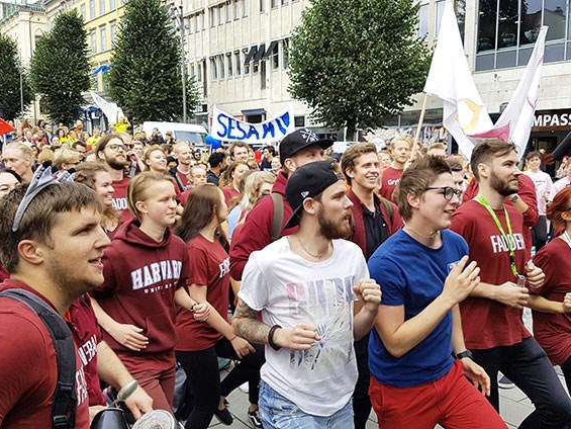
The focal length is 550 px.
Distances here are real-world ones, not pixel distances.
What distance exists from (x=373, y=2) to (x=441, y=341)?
2337 centimetres

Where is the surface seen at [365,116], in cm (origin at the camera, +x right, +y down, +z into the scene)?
(368, -449, 2546)

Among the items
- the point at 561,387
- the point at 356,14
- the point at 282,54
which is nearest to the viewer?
the point at 561,387

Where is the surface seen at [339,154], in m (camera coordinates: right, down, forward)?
(1.68, -1.89, 17.37)

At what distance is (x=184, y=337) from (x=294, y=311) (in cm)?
138

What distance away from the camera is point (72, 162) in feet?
21.1

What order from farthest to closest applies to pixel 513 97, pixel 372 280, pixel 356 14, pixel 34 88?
pixel 34 88 > pixel 356 14 > pixel 513 97 > pixel 372 280

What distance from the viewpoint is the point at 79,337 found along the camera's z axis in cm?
222

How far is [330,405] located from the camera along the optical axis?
2.74 meters

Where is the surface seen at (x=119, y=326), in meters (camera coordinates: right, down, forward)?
(-0.91, 0.62, 3.09)

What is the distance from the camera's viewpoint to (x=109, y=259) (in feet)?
10.4

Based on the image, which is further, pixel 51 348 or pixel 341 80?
pixel 341 80

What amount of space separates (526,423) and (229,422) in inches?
84.3

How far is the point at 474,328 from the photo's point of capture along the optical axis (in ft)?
11.3

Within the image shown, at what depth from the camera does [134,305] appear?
321cm

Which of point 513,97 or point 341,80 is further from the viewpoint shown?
point 341,80

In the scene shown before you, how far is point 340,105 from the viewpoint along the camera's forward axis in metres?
25.2

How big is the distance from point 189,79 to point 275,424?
125ft

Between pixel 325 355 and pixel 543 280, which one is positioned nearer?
pixel 325 355

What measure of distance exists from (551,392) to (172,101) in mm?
35713

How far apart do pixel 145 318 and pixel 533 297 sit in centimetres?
258

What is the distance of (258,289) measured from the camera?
2.79 metres

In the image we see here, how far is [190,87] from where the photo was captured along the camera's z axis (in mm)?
38571
